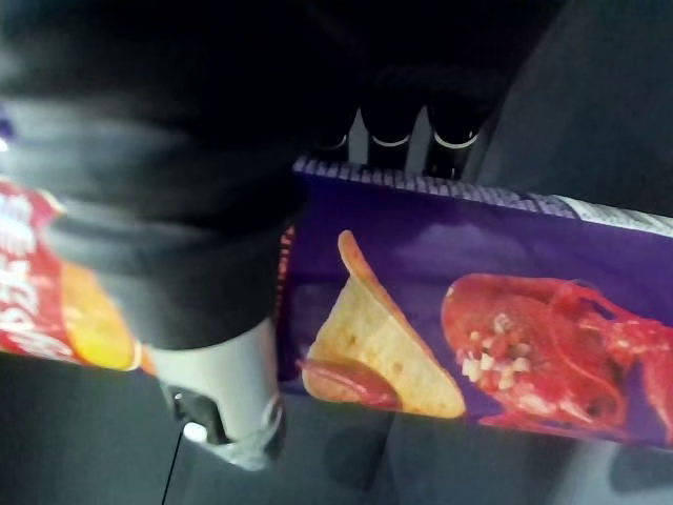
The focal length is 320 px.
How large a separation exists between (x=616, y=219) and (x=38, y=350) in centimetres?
16.5

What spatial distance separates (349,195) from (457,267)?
0.114ft

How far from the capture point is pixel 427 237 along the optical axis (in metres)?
0.085

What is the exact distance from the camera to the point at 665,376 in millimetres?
87

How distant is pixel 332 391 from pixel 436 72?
0.085 meters

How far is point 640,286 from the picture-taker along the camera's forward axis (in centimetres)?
8.7

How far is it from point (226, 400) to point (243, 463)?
0.071 feet

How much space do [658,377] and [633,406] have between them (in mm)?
11

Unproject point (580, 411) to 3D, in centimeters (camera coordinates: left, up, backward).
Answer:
(-7.2, -4.2, -9.0)

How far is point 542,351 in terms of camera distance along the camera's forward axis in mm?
87

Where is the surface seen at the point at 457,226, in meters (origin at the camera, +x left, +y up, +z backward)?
(-0.035, 0.010, -0.085)

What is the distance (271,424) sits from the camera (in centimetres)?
7.8

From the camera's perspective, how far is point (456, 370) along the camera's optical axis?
3.43 inches

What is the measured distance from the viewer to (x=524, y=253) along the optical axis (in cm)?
8.6

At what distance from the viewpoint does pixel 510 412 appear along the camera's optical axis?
0.089 meters

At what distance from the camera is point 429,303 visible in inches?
3.35

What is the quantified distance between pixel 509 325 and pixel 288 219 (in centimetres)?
6.7

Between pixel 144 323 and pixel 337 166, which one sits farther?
pixel 337 166

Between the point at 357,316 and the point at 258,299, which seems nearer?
the point at 258,299

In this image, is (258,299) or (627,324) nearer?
(258,299)

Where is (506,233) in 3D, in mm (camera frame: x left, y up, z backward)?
(-48, 8, -86)
